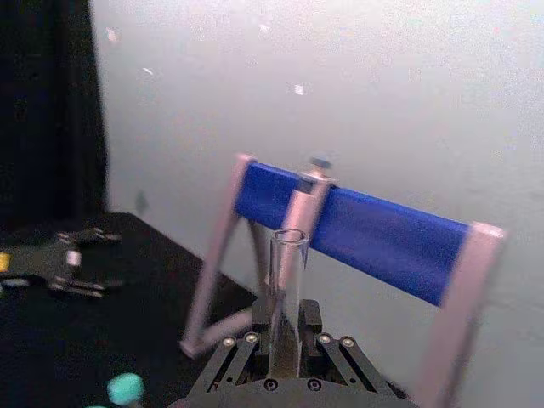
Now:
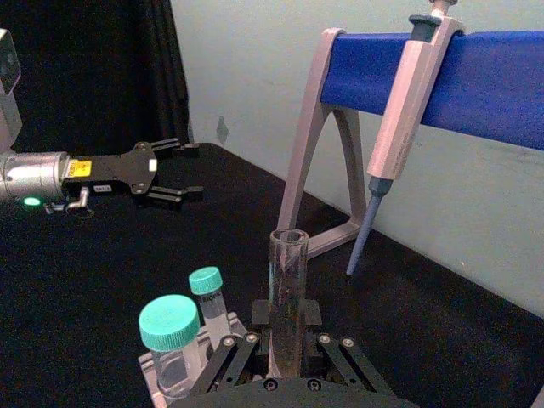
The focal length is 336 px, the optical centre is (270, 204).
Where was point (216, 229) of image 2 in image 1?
[131, 312]
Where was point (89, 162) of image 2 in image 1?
[7, 257]
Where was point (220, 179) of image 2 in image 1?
[137, 256]
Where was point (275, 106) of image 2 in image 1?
[196, 191]
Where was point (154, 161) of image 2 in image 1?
[75, 253]
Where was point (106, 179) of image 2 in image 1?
[23, 274]
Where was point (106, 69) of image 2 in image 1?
[21, 132]
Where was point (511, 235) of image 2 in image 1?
[380, 323]
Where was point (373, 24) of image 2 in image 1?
[280, 146]
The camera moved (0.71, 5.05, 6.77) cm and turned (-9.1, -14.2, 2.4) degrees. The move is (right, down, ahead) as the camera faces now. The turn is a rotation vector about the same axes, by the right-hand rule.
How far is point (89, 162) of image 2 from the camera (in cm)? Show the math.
In image 1: (7, 257)
Lens distortion: small
With the camera's turn undone = (7, 257) rotated by (9.1, 14.2, -2.4) degrees = (125, 207)
Shift in y = 207 - 162 = 45 px
Pixels from centre = 207 - 204 = 3 px
Depth = (focal length · move down - pixels from centre · move ahead) / shift = (336 · 5.05 - 3 · 6.77) / 45 = (1696.8 - 20.31) / 45 = 1676.49 / 45 = 37.3 cm
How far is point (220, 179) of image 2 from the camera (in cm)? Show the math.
In image 1: (137, 256)
Lens distortion: small
With the camera's turn undone = (137, 256) rotated by (9.1, 14.2, -2.4) degrees = (229, 204)
Shift in y = 204 - 179 = 25 px
Pixels from centre = 204 - 204 = 0 px
Depth = (focal length · move down - pixels from centre · move ahead) / shift = (336 · 5.05 - 0 · 6.77) / 25 = (1696.8 - 0) / 25 = 1696.8 / 25 = 67.9 cm
